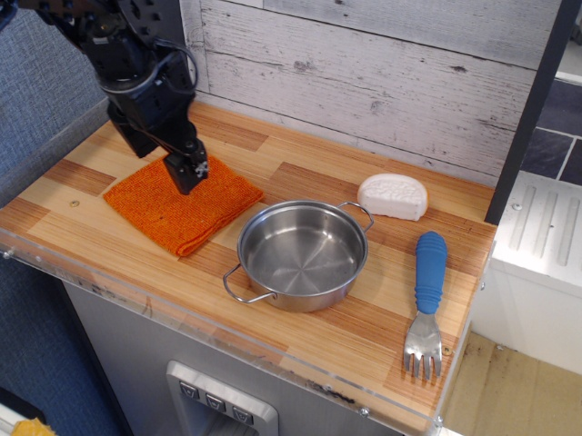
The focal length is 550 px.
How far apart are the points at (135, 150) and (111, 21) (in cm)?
13.8
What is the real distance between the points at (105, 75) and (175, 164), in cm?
7.6
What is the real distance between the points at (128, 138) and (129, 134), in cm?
0.3
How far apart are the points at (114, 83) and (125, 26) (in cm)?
4.0
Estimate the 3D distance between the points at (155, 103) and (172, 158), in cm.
4.1
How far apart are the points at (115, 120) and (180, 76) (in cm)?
7.3
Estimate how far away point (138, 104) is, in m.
0.36
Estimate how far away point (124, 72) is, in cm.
33.9
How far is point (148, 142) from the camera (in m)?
0.45
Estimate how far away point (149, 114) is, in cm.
37.2
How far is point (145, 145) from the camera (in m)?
0.45
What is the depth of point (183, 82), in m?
0.38
